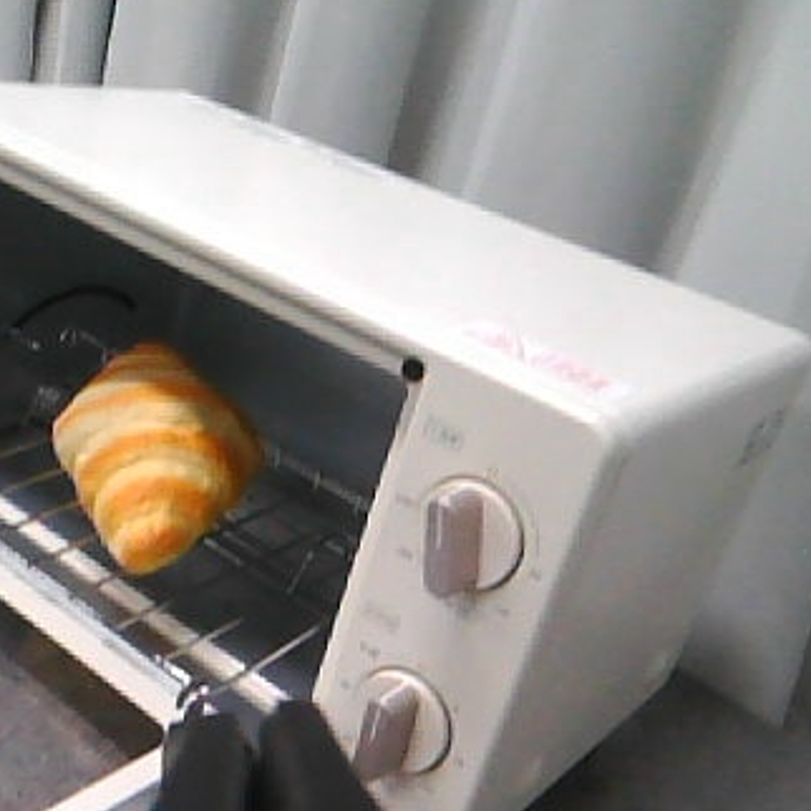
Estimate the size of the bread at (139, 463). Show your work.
Real size: about 7.1 cm
Edges: (89, 514), (212, 392)
Apparent size = sqrt((212 - 89)^2 + (514 - 392)^2) = 173 px
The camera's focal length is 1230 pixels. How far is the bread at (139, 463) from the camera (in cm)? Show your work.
Depth = focal length * real size / apparent size = 1230 * 7.1 / 173 = 50.5 cm
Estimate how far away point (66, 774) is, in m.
0.47
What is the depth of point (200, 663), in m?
0.48
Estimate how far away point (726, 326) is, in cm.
47.8
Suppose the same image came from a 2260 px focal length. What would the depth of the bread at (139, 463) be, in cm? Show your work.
Depth = focal length * real size / apparent size = 2260 * 7.1 / 173 = 92.8 cm
